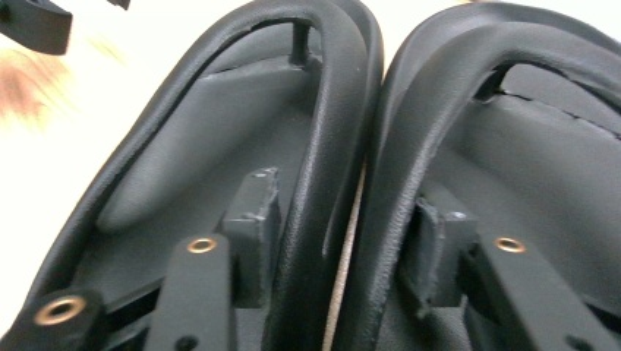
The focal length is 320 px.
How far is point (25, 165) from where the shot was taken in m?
0.18

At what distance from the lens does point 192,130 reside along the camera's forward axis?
0.17 m

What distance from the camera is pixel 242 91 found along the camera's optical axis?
0.17 meters

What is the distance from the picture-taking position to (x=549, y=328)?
0.05 meters

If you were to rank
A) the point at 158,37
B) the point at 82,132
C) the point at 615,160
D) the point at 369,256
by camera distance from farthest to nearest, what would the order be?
the point at 158,37, the point at 82,132, the point at 615,160, the point at 369,256

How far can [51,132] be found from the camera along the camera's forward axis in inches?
7.44

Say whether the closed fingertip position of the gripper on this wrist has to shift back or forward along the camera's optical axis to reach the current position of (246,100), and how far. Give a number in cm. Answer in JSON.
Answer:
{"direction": "forward", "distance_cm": 5.7}

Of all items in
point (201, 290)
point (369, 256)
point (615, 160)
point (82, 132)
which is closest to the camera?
point (201, 290)

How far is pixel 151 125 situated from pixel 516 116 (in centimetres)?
18.0

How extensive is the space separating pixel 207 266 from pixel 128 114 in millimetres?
161

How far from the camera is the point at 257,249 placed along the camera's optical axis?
0.237 ft

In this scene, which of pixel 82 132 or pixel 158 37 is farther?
pixel 158 37

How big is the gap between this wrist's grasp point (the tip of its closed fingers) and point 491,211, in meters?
0.06

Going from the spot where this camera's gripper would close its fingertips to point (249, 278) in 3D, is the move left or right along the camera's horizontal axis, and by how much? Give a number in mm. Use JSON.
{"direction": "left", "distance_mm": 23}

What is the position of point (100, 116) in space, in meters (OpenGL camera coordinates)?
(-0.126, 0.035, -0.190)

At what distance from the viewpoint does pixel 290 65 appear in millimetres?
178

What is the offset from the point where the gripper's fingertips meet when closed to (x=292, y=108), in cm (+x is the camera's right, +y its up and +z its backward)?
(-1.8, 4.0, -5.1)

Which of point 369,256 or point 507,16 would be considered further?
point 507,16

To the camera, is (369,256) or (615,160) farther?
(615,160)

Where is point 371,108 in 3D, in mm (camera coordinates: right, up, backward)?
(21, 23, -111)

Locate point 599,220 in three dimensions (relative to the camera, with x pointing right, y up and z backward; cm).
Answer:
(9.4, -1.5, -10.2)

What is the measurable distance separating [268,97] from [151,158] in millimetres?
68

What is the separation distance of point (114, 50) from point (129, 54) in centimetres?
1.5

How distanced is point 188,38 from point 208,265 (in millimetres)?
199

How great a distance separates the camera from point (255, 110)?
0.17m

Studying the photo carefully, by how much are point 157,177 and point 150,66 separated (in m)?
0.09

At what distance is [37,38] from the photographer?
0.13m
